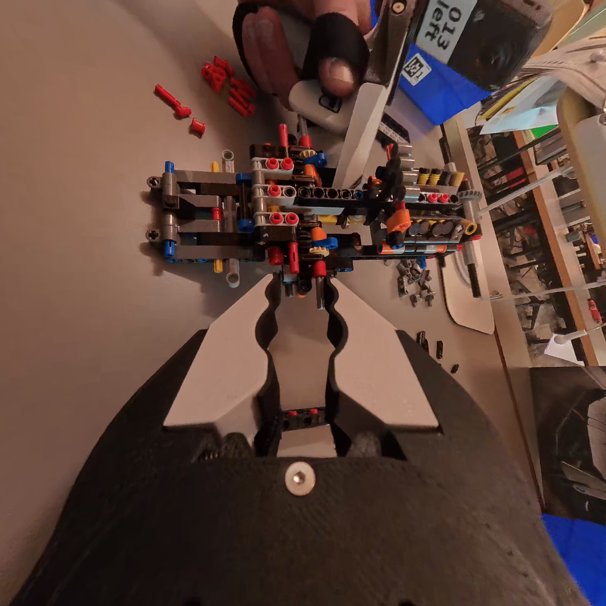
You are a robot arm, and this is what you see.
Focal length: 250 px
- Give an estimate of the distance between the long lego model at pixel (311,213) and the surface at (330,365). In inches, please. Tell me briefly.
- The distance is about 3.9 inches.
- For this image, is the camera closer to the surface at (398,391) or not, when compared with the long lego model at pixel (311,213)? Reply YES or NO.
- YES.
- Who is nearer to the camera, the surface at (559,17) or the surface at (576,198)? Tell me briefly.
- Going with the surface at (559,17).
